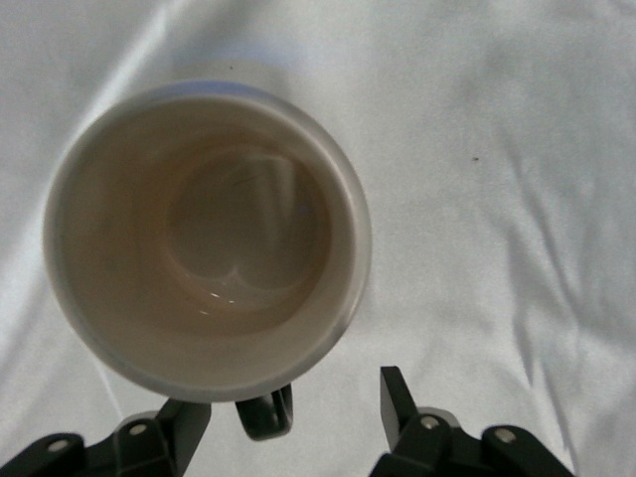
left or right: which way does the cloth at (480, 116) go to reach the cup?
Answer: left
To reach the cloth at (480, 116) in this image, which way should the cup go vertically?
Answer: up
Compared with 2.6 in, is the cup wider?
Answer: yep
